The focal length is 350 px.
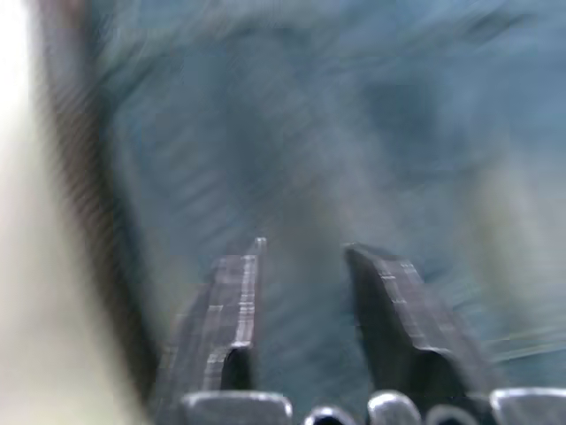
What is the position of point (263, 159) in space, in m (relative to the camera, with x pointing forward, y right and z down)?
(0.168, -0.010, -0.025)

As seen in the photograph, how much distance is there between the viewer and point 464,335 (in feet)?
0.214

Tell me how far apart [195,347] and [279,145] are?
0.128 m

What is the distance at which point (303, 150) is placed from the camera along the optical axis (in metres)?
0.176

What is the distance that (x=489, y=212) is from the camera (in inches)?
8.11

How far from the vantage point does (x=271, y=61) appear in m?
0.184

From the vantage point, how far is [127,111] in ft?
0.552

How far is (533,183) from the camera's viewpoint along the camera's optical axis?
22.3 cm

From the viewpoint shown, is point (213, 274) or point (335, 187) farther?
point (335, 187)

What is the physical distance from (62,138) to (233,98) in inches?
3.21

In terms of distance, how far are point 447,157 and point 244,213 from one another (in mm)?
133

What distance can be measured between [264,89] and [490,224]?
0.500 feet

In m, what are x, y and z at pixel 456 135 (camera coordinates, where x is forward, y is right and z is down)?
(0.213, 0.107, -0.047)

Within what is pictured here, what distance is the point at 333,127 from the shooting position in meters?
0.186

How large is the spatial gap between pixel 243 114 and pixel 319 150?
4.3 cm

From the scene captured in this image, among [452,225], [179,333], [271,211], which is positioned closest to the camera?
[179,333]

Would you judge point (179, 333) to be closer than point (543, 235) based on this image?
Yes

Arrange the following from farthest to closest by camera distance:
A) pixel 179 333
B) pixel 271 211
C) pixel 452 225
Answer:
pixel 452 225
pixel 271 211
pixel 179 333

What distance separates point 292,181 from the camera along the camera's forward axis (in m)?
0.164

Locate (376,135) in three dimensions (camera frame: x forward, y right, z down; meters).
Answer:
(0.196, 0.052, -0.043)

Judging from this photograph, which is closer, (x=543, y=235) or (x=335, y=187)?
(x=335, y=187)

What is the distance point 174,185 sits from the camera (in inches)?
6.20

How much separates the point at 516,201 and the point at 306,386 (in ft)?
0.572
